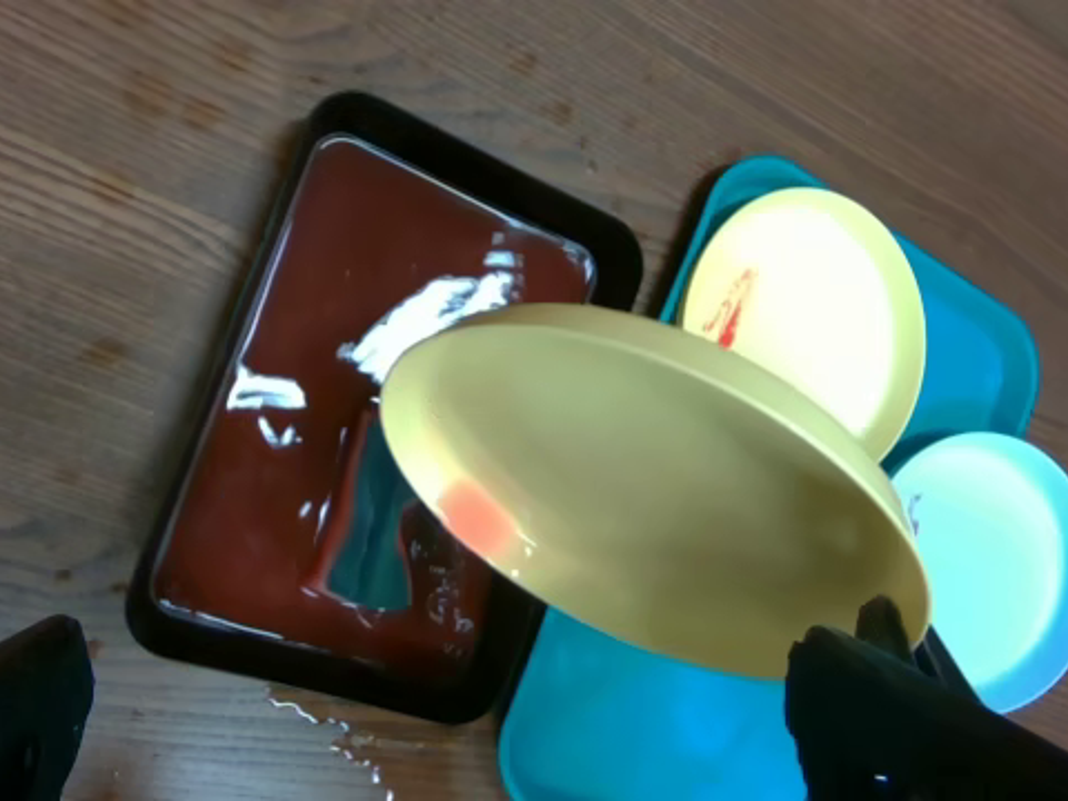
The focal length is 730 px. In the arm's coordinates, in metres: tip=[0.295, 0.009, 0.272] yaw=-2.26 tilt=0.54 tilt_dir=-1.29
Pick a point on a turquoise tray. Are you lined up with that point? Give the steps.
Turquoise tray: at (639, 735)
Spot straight below the gripper: (258, 460)
Error right in the picture ≈ 0.222 m
Error up in the picture ≈ -0.169 m
Picture right, in the arm's axes = (cos(yaw), sin(yaw)) = (cos(-2.26), sin(-2.26)) = (-0.636, -0.772)
Picture up, in the arm's axes = (-sin(yaw), cos(yaw)) = (0.772, -0.636)
Move = error right × picture right + error up × picture up = 0.222 × (-0.636, -0.772) + (-0.169) × (0.772, -0.636) = (-0.272, -0.064) m
Goal = tip + move = (0.295, 0.009) + (-0.272, -0.064) = (0.023, -0.055) m
Distance to move = √((-0.272)² + (-0.064)²) = 0.279 m
Lined up (within 0.02 m)? 0.279 ≥ 0.02, so no
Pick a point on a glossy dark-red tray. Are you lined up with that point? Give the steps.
Glossy dark-red tray: at (303, 423)
Spot straight below the gripper: (258, 460)
Error right in the picture ≈ 0.022 m
Error up in the picture ≈ 0.018 m
Picture right, in the arm's axes = (cos(yaw), sin(yaw)) = (cos(-2.26), sin(-2.26)) = (-0.636, -0.772)
Picture up, in the arm's axes = (-sin(yaw), cos(yaw)) = (0.772, -0.636)
Move = error right × picture right + error up × picture up = 0.022 × (-0.636, -0.772) + 0.018 × (0.772, -0.636) = (0.000, -0.028) m
Goal = tip + move = (0.295, 0.009) + (0.000, -0.028) = (0.295, -0.019) m
Distance to move = √(0.000² + (-0.028)²) = 0.028 m
Lined up (within 0.02 m)? 0.028 ≥ 0.02, so no
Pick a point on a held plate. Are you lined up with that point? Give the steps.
Held plate: at (661, 512)
Spot straight below the gripper: (258, 460)
Error right in the picture ≈ 0.130 m
Error up in the picture ≈ -0.008 m
Picture right, in the arm's axes = (cos(yaw), sin(yaw)) = (cos(-2.26), sin(-2.26)) = (-0.636, -0.772)
Picture up, in the arm's axes = (-sin(yaw), cos(yaw)) = (0.772, -0.636)
Move = error right × picture right + error up × picture up = 0.130 × (-0.636, -0.772) + (-0.008) × (0.772, -0.636) = (-0.089, -0.095) m
Goal = tip + move = (0.295, 0.009) + (-0.089, -0.095) = (0.206, -0.086) m
Distance to move = √((-0.089)² + (-0.095)²) = 0.130 m
Lined up (within 0.02 m)? 0.130 ≥ 0.02, so no
